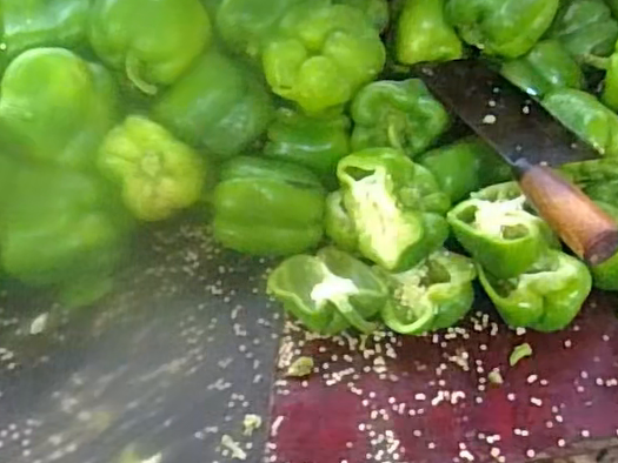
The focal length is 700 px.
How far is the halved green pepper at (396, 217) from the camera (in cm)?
61.1
